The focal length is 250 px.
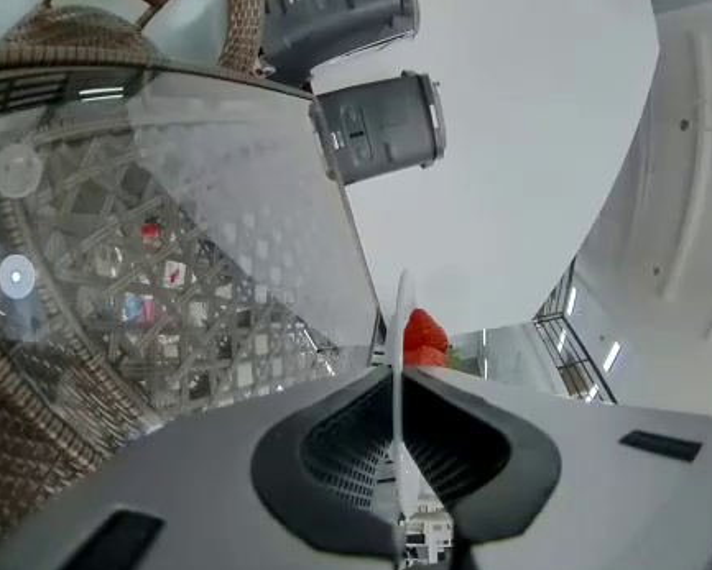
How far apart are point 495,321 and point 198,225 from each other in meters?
3.417

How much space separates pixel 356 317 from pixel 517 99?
2.129m

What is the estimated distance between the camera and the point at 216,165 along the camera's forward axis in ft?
0.726

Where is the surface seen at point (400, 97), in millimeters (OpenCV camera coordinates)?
(210, -983, 1067)

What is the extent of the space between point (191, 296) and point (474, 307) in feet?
10.208

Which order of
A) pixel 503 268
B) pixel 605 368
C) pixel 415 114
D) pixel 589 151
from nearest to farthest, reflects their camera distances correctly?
pixel 415 114 → pixel 589 151 → pixel 503 268 → pixel 605 368

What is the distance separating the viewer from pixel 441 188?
1992 millimetres

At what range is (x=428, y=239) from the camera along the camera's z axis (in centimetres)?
234.9

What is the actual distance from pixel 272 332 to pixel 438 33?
7.214 ft

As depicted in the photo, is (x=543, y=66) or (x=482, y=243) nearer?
(x=543, y=66)

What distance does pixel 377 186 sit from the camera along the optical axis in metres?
2.111

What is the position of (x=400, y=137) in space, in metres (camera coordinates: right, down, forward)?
(0.228, -0.808, 1.191)

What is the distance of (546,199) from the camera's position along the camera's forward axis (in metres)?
1.830

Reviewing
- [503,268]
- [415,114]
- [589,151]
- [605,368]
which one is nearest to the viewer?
[415,114]

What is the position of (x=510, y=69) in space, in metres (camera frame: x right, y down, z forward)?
(1.151, -1.639, 1.240)

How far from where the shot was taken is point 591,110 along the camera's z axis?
1.220m

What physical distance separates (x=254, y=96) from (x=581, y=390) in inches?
237.64

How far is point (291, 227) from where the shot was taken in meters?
0.364

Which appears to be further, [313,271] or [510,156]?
[510,156]

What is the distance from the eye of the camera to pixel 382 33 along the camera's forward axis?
95.0 centimetres

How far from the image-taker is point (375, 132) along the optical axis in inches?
46.96

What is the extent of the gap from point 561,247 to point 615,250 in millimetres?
4793
